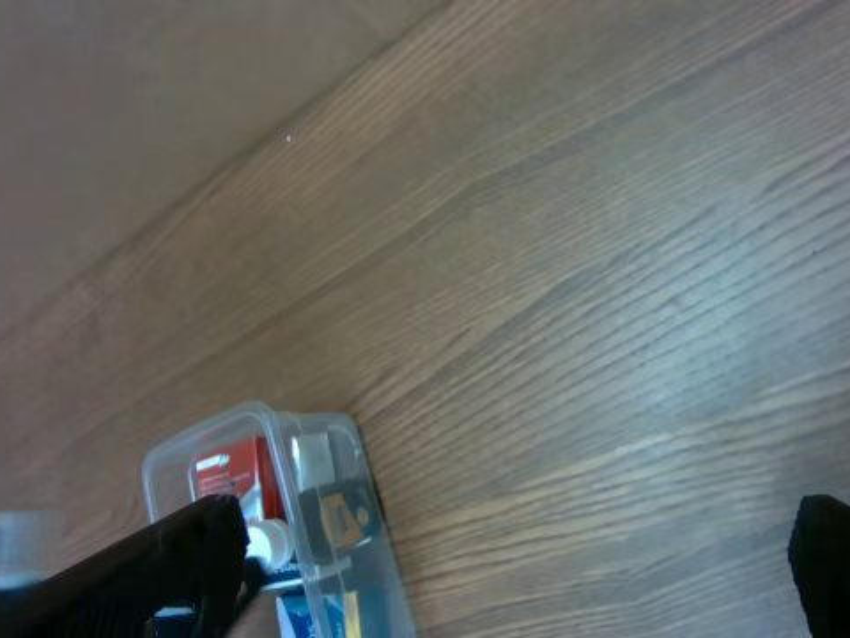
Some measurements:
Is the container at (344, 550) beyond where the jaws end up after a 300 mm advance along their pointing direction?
Nope.
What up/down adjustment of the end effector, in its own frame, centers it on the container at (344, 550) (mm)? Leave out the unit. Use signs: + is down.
246
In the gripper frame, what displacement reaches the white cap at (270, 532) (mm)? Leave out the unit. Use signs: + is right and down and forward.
[-167, 228, 224]
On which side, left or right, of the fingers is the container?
left
